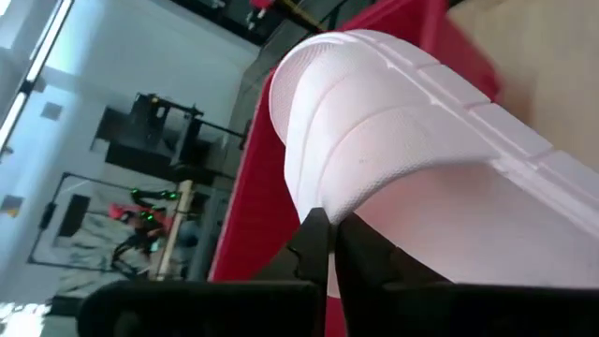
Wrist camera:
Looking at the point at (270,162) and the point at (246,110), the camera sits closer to the point at (270,162).
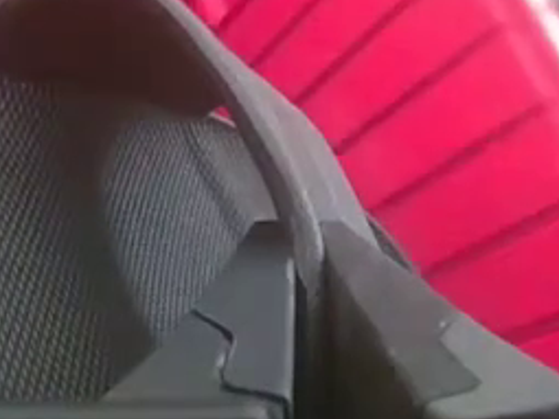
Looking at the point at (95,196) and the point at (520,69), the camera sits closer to the point at (95,196).
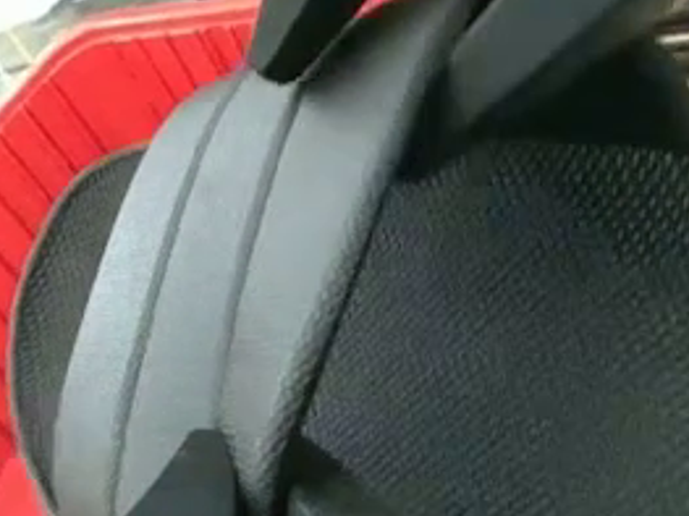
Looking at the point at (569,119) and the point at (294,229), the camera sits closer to the point at (294,229).
